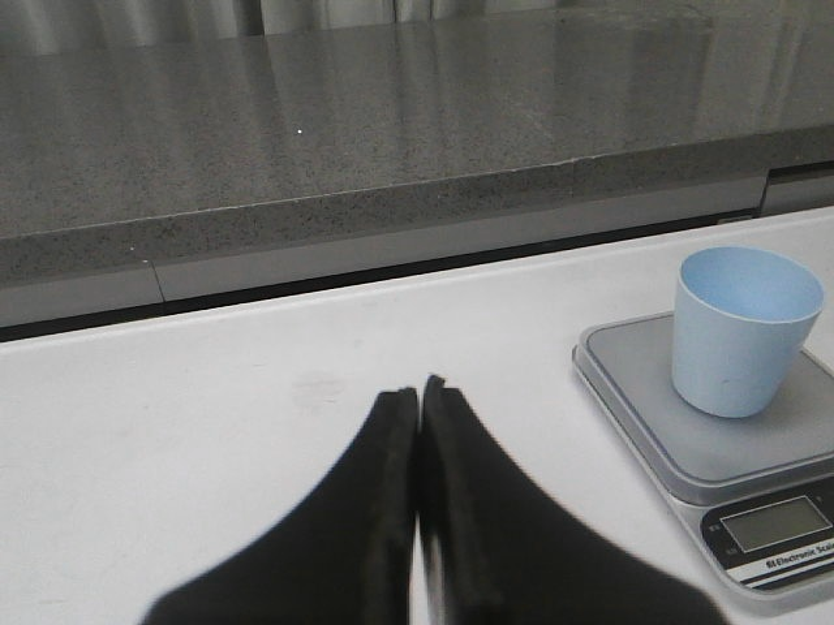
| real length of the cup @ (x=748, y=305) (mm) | 101 |
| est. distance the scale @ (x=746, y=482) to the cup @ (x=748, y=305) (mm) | 107 |
